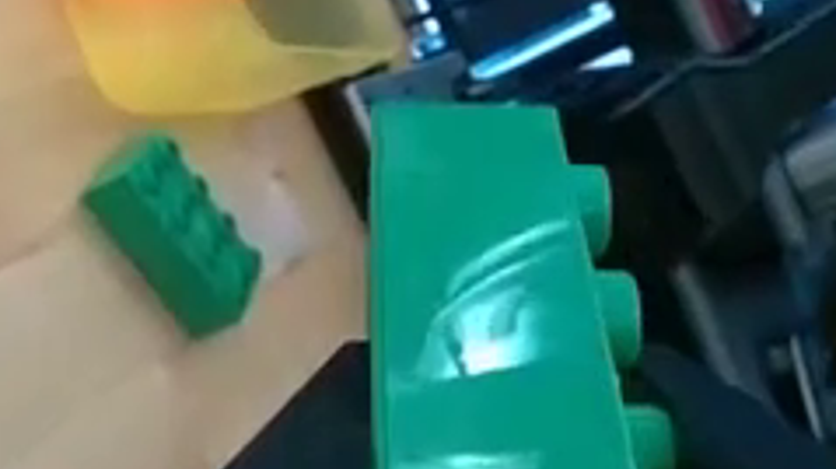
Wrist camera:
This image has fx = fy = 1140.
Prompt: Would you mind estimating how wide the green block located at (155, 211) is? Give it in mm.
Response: 32

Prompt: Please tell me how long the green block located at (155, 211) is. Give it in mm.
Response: 65

